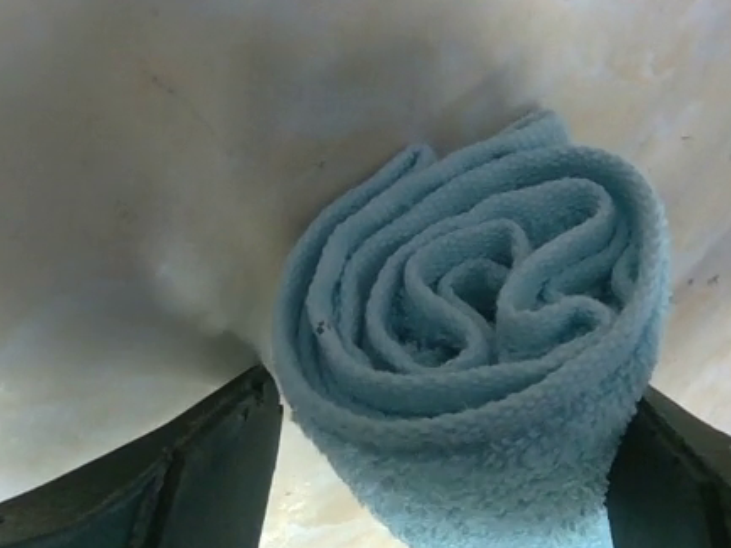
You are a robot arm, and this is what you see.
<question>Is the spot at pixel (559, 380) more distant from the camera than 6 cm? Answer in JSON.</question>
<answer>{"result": true}</answer>
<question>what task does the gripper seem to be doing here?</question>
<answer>It seems to be picking up or placing a rolled blue cloth.</answer>
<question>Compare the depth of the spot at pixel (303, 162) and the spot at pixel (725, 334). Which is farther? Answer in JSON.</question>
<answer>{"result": "spot at pixel (725, 334)"}</answer>
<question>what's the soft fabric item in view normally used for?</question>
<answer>It looks like a small towel or washcloth, normally used for drying or wiping things.</answer>
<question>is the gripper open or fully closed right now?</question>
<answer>It's open, with its two dark fingers apart on either side of the rolled cloth.</answer>
